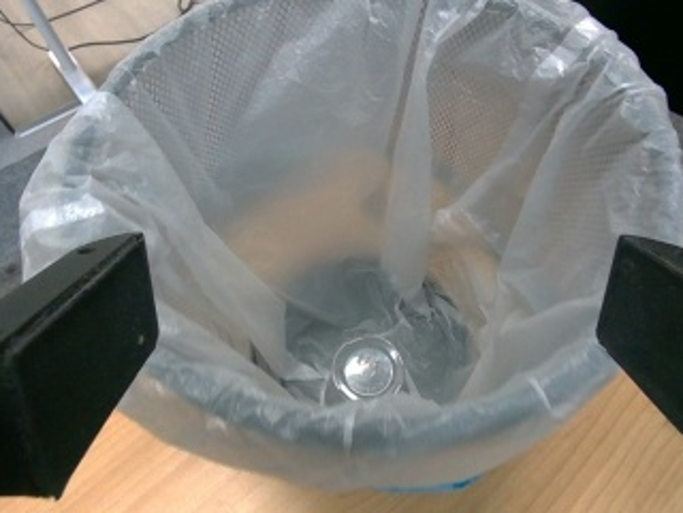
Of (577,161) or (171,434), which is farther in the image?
(577,161)

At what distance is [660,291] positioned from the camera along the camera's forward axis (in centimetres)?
8.0

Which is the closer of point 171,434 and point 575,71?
point 171,434

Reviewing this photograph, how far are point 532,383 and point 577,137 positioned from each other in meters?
0.131

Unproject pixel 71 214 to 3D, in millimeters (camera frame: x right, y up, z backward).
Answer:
(-93, 14, -160)

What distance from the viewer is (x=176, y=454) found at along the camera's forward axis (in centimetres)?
37.4

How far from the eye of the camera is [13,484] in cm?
6.4

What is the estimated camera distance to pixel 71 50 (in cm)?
169.6

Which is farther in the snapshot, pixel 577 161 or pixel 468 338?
pixel 468 338

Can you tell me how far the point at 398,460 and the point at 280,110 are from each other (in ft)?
0.676

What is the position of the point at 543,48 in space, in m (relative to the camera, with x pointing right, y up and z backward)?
(0.094, 0.097, -0.213)

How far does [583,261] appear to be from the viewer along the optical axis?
204 millimetres

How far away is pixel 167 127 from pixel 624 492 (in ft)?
1.333

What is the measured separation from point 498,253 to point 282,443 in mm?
207

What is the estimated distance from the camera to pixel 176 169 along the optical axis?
0.797 ft

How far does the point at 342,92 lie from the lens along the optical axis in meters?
0.267

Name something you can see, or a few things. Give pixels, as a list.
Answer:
- thin clear bag (218, 193)

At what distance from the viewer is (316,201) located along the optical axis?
1.077ft
